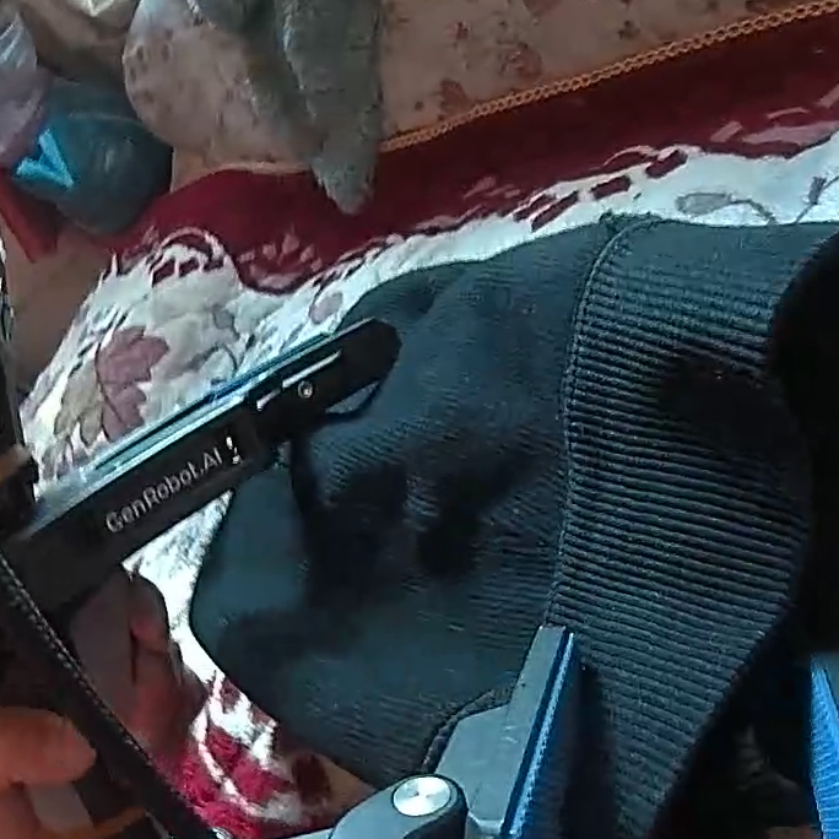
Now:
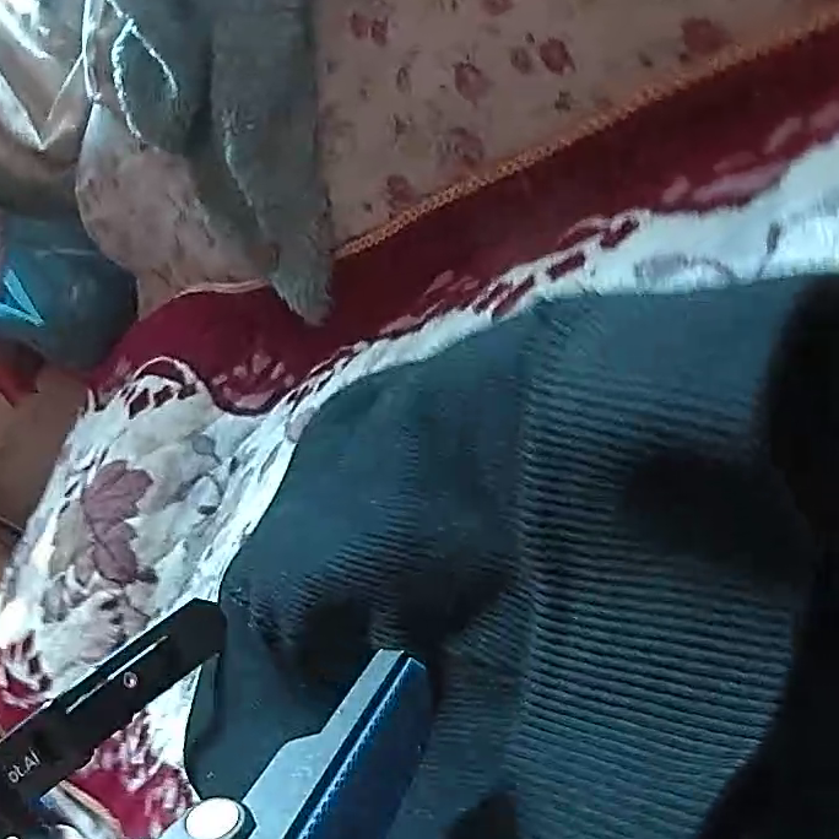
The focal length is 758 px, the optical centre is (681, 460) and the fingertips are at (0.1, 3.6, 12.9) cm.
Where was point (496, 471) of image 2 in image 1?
[545, 366]
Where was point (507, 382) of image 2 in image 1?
[565, 286]
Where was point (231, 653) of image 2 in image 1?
[244, 506]
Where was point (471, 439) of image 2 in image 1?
[527, 335]
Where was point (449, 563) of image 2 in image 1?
[493, 442]
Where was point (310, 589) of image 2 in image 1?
[355, 454]
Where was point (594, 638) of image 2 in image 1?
[623, 525]
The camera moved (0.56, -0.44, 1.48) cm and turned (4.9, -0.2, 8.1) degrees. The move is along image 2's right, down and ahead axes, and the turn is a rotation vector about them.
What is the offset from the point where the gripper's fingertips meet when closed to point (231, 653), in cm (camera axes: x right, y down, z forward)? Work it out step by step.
Same point in image 1: (244, 506)
Lens distortion: too large to triangulate
Depth ≈ 20.9 cm
Right of the camera ≈ -14.6 cm
Down from the camera ≈ 6.3 cm
From the fingertips = (right, down, depth) - fingertips = (-14.6, 6.3, 20.9) - (0.1, 3.6, 12.9) = (-14.7, 2.7, 8.0) cm
Is that point where the fingertips would close? no
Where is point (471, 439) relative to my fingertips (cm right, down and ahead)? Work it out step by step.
Same point in image 1: (527, 335)
Lens distortion: small
Without the rotation = (527, 335) rotated by (-4.9, 0.2, -8.1) degrees = (520, 423)
Shift in x = 520 - 471 = 49 px
Pixels from centre = 520 - 681 = -161 px
Depth = (focal length × move right - pixels from centre × move ahead) / shift = (758 × 0.56 - (-161) × 1.48) / 49 = (424.48 - (-238.28)) / 49 = 662.76 / 49 = 13.5 cm
Right of the camera = (x - centre x) × depth / focal length = (471 - 681) × 13.5 / 758 = -3.7 cm
Down from the camera = (y - centre y) × depth / focal length = (439 - 460) × 13.5 / 758 = -0.4 cm
From the fingertips = (right, down, depth) - fingertips = (-3.7, -0.4, 13.5) - (0.1, 3.6, 12.9) = (-3.8, -4.0, 0.6) cm
Is that point where the fingertips would close? no
